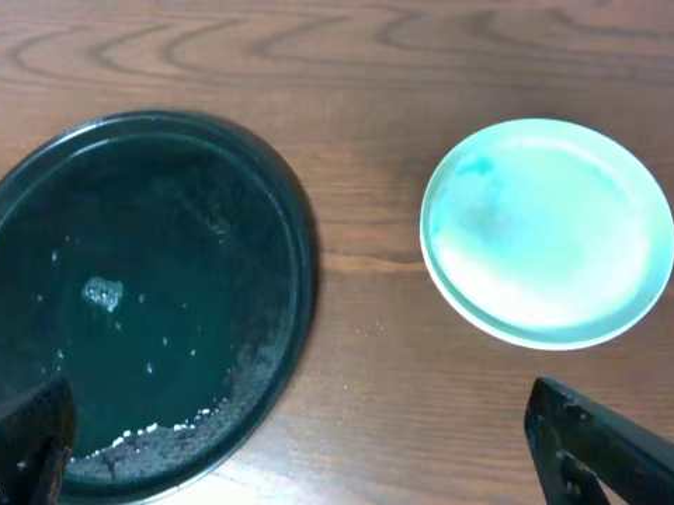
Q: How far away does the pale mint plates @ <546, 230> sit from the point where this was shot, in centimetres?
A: 39.0 centimetres
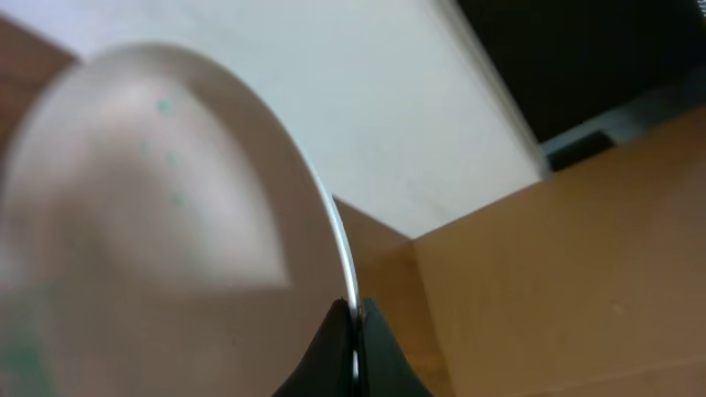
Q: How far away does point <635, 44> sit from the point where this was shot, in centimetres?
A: 58.7 centimetres
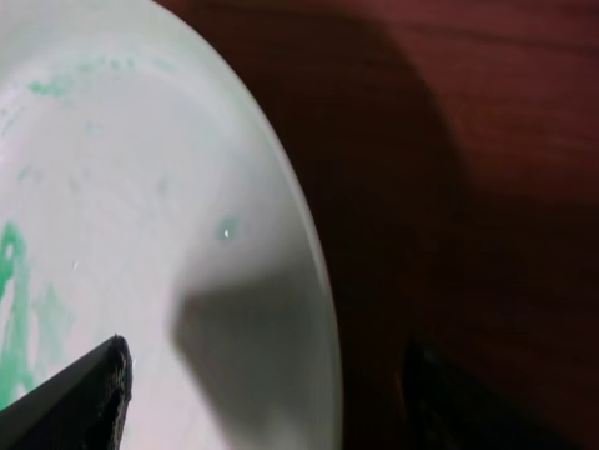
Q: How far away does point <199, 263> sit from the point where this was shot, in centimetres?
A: 12.5 centimetres
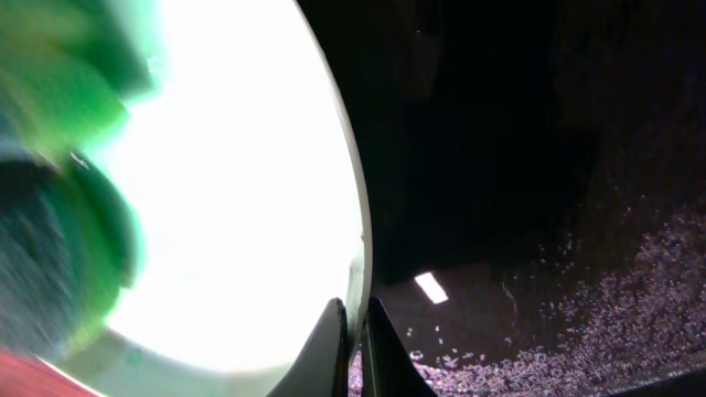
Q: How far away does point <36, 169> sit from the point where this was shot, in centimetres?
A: 11.5 centimetres
